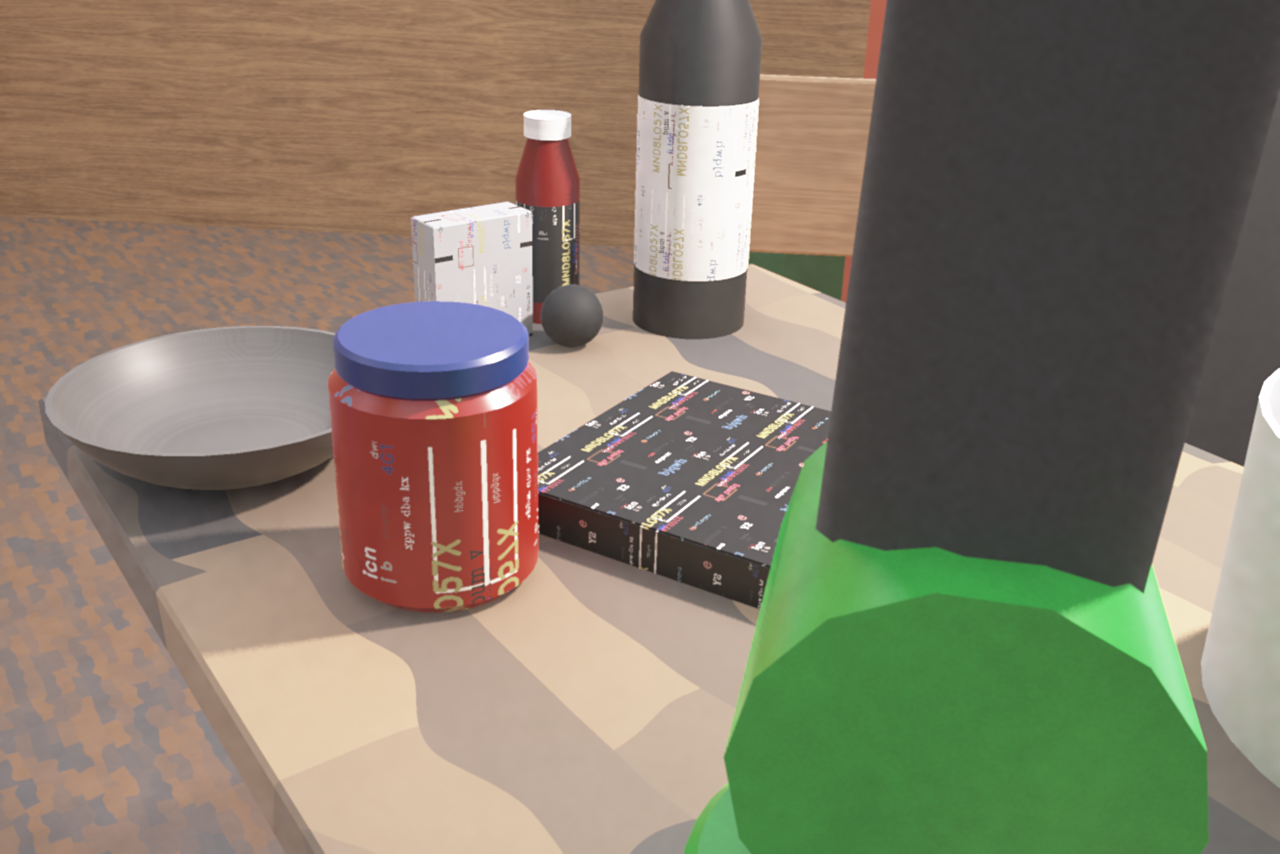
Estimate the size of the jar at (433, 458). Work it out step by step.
True span ≈ 13.0 cm
Endpoints: (430, 301), (437, 612)
Apparent span = sqrt((437 - 430)^2 + (612 - 301)^2) = 311 px
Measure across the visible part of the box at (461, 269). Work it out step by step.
True span ≈ 7.4 cm
Endpoints: (414, 270), (531, 269)
Apparent span = sqrt((531 - 414)^2 + (270 - 269)^2) = 117 px
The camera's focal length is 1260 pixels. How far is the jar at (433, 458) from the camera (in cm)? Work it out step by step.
Distance from the camera = focal length * true span / apparent span = 1260 * 13.0 / 311 = 52.7 cm
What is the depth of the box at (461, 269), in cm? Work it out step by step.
Distance from the camera = focal length * true span / apparent span = 1260 * 7.4 / 117 = 79.7 cm
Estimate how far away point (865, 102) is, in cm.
195.8
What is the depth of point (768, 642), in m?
0.274
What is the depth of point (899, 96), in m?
0.245
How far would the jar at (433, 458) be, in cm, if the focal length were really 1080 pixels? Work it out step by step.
Distance from the camera = focal length * true span / apparent span = 1080 * 13.0 / 311 = 45.1 cm
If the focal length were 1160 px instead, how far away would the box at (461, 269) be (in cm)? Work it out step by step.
Distance from the camera = focal length * true span / apparent span = 1160 * 7.4 / 117 = 73.4 cm
